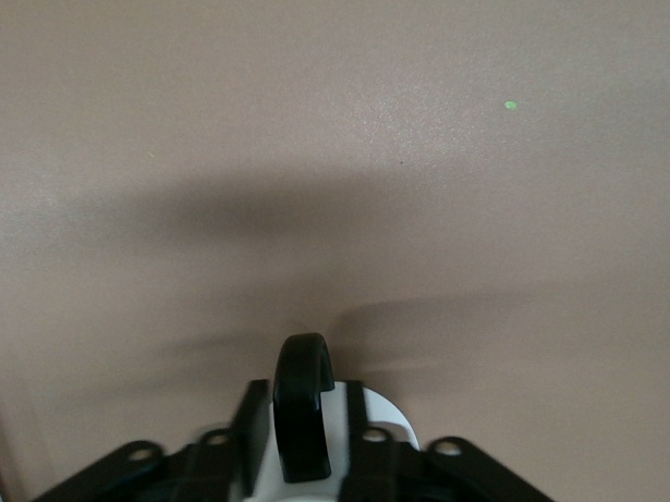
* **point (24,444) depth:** 22 centimetres
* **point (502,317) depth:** 20 centimetres
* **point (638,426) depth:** 21 centimetres
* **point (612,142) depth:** 18 centimetres
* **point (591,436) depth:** 21 centimetres
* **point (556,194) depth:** 19 centimetres
